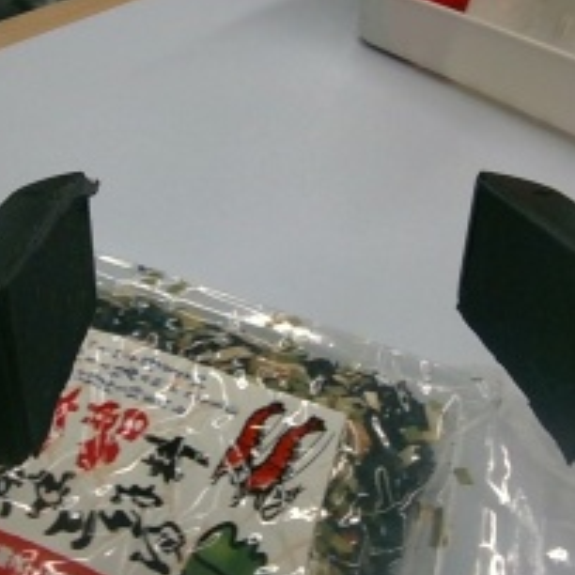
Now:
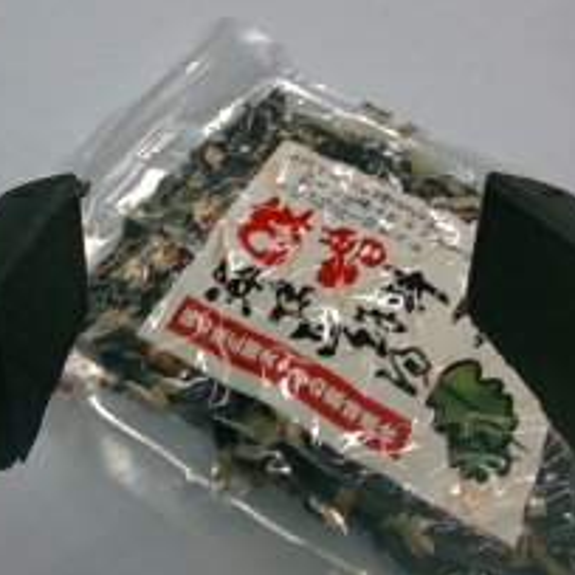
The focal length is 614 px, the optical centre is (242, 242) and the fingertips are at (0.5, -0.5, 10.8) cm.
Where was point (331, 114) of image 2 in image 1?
[105, 281]
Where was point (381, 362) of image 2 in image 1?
[136, 543]
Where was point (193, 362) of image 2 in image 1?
out of view
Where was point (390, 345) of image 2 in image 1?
[145, 523]
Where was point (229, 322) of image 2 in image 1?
out of view
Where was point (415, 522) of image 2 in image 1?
out of view
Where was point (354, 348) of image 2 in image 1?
[110, 533]
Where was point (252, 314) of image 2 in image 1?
[11, 513]
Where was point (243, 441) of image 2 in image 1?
out of view
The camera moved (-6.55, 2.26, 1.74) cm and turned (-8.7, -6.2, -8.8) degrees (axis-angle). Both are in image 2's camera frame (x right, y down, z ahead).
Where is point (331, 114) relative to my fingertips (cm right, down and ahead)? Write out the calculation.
Match in image 1: (105, 281)
Lens distortion: small
Without the rotation = (105, 281) rotated by (8.7, 6.2, 8.8) degrees = (176, 172)
Shift in x = 176 - 331 = -155 px
Pixels from centre = 176 - 242 = -66 px
Depth = (focal length × move right - pixels from centre × move ahead) / shift = (614 × (-6.55) - (-66) × 1.74) / (-155) = (-4021.7 - (-114.84)) / (-155) = -3906.86 / (-155) = 25.2 cm
Right of the camera = (x - centre x) × depth / focal length = (331 - 242) × 25.2 / 614 = 3.7 cm
Down from the camera = (y - centre y) × depth / focal length = (114 - 242) × 25.2 / 614 = -5.3 cm
Offset = (right, down, depth) - fingertips = (3.7, -5.3, 25.2) - (0.5, -0.5, 10.8) = (3.2, -4.8, 14.4) cm
Is that point where the fingertips would close? no
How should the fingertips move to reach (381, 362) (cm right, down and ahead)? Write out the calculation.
Match in image 1: (136, 543)
Lens distortion: small
Without the rotation = (136, 543) rotated by (8.7, 6.2, 8.8) degrees = (173, 418)
Shift in x = 173 - 381 = -208 px
Pixels from centre = 173 - 242 = -69 px
Depth = (focal length × move right - pixels from centre × move ahead) / shift = (614 × (-6.55) - (-69) × 1.74) / (-208) = (-4021.7 - (-120.06)) / (-208) = -3901.64 / (-208) = 18.8 cm
Right of the camera = (x - centre x) × depth / focal length = (381 - 242) × 18.8 / 614 = 4.3 cm
Down from the camera = (y - centre y) × depth / focal length = (362 - 242) × 18.8 / 614 = 3.7 cm
Offset = (right, down, depth) - fingertips = (4.3, 3.7, 18.8) - (0.5, -0.5, 10.8) = (3.8, 4.2, 8.0) cm
Is that point where the fingertips would close? no
